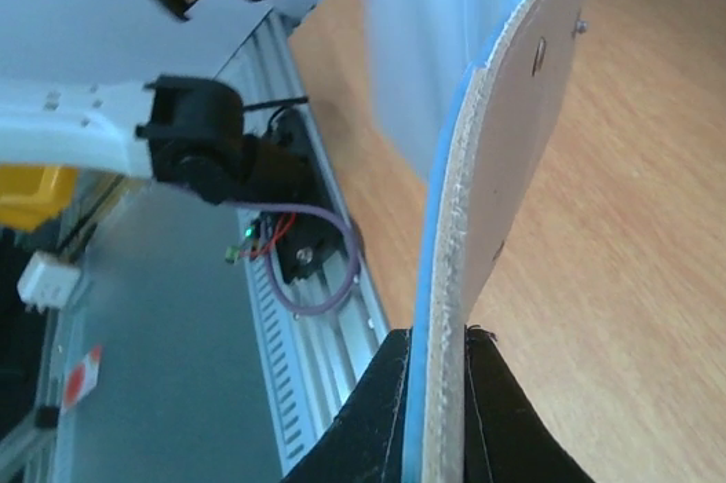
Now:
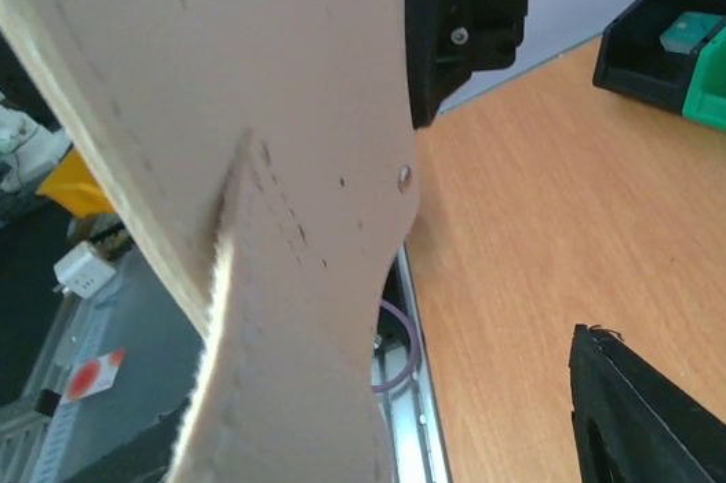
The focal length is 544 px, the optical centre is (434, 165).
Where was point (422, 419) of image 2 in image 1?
[370, 323]
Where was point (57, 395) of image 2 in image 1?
[56, 408]
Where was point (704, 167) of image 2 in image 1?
out of view
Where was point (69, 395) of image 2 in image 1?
[66, 404]
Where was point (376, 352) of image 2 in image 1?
[312, 268]
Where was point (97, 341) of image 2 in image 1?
[79, 344]
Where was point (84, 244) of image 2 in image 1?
[37, 254]
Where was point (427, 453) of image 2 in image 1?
hidden
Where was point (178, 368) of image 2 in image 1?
[146, 347]
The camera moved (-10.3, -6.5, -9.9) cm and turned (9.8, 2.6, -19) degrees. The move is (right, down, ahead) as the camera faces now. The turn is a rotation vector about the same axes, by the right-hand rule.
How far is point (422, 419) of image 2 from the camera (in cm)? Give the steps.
Same point in image 1: (370, 323)
Lens distortion: small
With the camera's turn undone = (370, 323) rotated by (-9.8, -2.6, 19) degrees = (273, 394)
Disparity in x = 273 - 422 = -149 px
Pixels from centre = 273 - 434 = -161 px
Depth = (focal length * move right - pixels from centre * move ahead) / disparity = (544 * (-10.3) - (-161) * (-9.9)) / (-149) = (-5603.2 - 1593.9) / (-149) = -7197.1 / (-149) = 48.3 cm
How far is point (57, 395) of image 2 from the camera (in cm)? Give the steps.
Same point in image 1: (56, 408)
Lens distortion: small
With the camera's turn undone = (56, 408) rotated by (-9.8, -2.6, 19) degrees = (-96, 376)
Disparity in x = -96 - 57 = -153 px
Pixels from centre = -96 - 434 = -530 px
Depth = (focal length * move right - pixels from centre * move ahead) / disparity = (544 * (-10.3) - (-530) * (-9.9)) / (-153) = (-5603.2 - 5247) / (-153) = -10850.2 / (-153) = 70.9 cm
